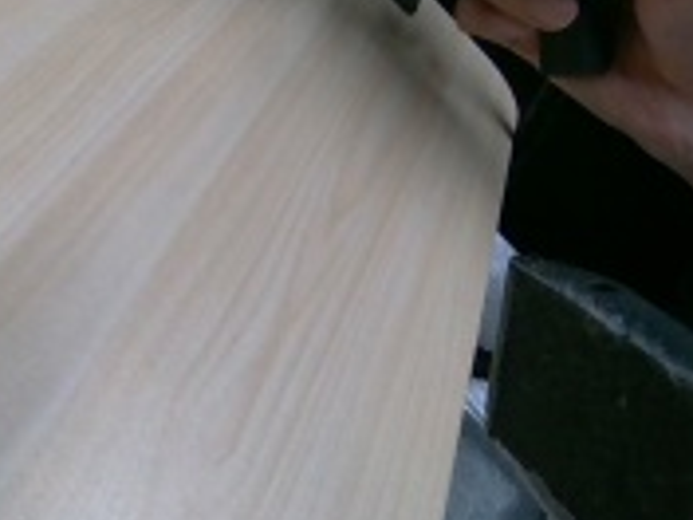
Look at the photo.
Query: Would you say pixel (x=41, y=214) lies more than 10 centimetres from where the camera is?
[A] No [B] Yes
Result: [B] Yes
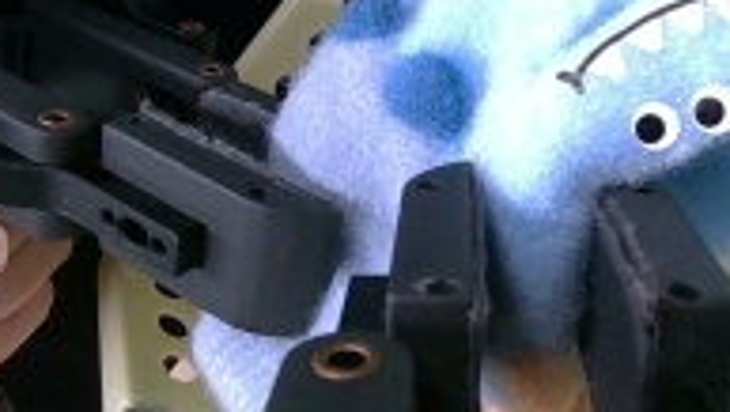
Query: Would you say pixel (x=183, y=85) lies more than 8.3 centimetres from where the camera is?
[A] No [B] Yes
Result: [B] Yes
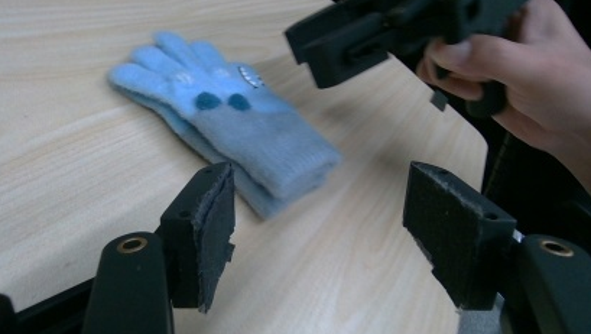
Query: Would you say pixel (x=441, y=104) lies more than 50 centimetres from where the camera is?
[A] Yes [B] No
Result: [B] No
